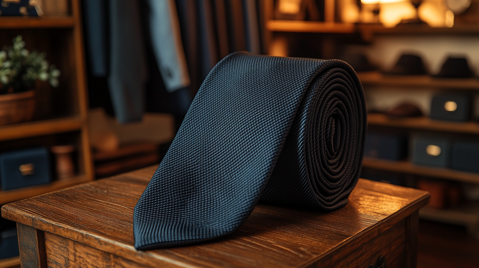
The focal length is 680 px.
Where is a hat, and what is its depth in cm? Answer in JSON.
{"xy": [408, 66], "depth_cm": 437.4}
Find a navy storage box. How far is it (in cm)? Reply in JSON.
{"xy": [385, 146], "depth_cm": 446.2}
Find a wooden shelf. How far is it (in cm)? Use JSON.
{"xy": [309, 26], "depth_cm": 460.0}
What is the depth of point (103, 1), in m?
3.544
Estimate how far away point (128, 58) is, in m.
3.592
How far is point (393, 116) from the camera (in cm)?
439.4
